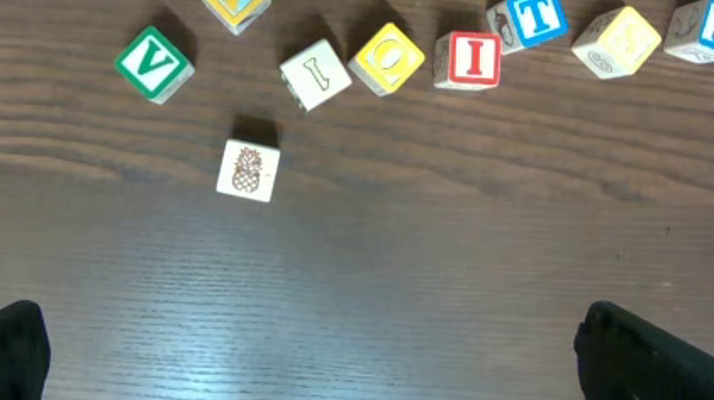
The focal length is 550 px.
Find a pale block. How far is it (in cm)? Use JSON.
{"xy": [248, 163], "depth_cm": 30.4}
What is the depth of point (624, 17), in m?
0.32
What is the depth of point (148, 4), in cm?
32.9
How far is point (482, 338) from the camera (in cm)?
34.6
